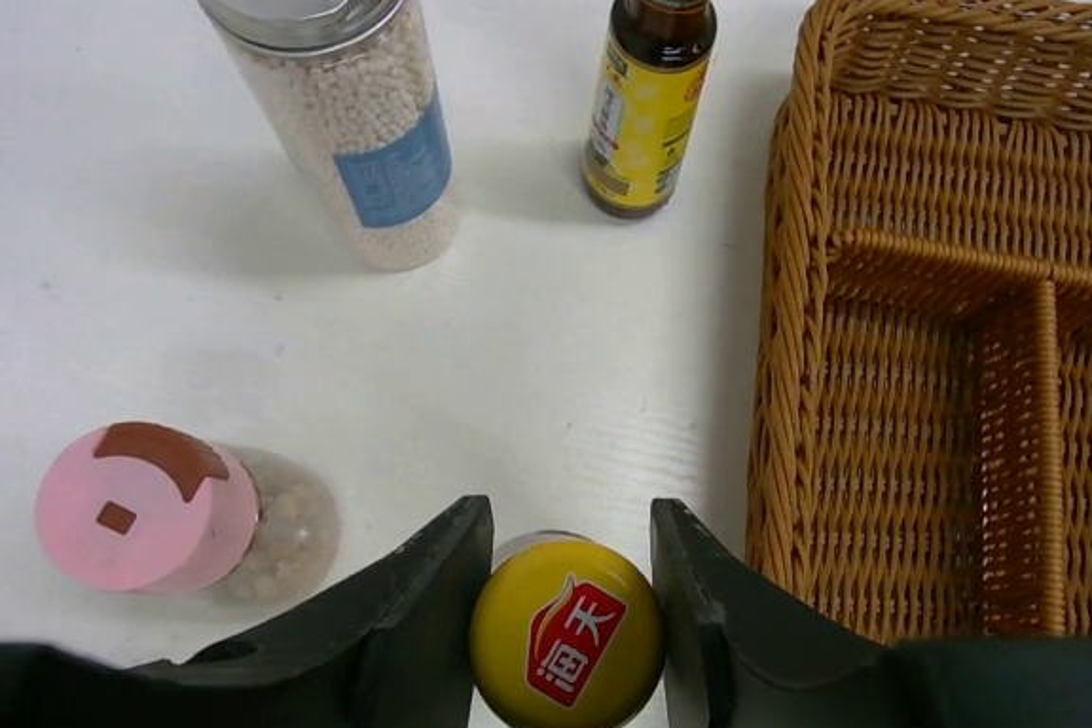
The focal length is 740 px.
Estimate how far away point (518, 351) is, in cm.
32.8
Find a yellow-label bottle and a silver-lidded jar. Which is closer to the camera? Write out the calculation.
Yellow-label bottle: pixel (664, 16), depth ≈ 23.4 cm
Silver-lidded jar: pixel (327, 42), depth ≈ 19.8 cm
Comparison: 19.8 < 23.4
Closer to the camera: silver-lidded jar
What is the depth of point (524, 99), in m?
0.35
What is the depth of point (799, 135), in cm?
29.3
